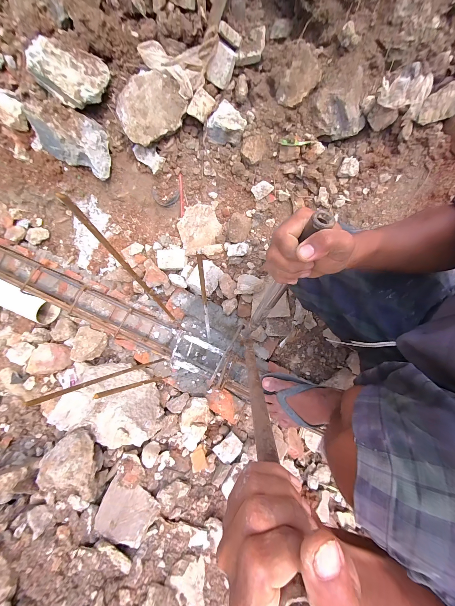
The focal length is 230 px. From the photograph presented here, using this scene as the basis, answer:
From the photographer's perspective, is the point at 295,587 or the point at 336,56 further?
the point at 336,56

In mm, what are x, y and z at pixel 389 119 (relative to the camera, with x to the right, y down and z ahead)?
(430, -488, 613)

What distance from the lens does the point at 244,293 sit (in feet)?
2.483

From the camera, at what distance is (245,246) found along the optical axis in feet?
2.479

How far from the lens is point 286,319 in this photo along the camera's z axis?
29.48 inches

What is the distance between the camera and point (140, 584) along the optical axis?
49.4 cm

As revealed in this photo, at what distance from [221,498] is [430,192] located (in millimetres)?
1008

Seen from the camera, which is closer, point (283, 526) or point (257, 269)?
point (283, 526)

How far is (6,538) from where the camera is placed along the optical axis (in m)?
0.472

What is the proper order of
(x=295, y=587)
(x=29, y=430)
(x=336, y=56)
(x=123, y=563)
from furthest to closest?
(x=29, y=430) > (x=336, y=56) > (x=123, y=563) > (x=295, y=587)

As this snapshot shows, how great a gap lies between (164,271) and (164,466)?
605 mm

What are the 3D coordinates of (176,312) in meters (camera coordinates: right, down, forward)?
(-0.177, 0.034, 0.805)

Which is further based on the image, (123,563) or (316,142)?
(316,142)

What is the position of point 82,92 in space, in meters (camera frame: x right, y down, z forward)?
(-0.394, -0.572, 0.626)

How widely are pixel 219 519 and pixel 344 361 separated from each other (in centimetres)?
56.0

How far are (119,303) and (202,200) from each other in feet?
1.503

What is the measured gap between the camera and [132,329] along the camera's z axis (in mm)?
781

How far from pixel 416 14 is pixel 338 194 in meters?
0.377

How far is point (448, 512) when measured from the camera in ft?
0.447

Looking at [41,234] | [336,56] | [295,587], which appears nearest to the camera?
[295,587]

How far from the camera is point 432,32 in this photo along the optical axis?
0.528 m

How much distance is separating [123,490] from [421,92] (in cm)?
122.7

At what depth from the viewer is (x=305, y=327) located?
755 millimetres
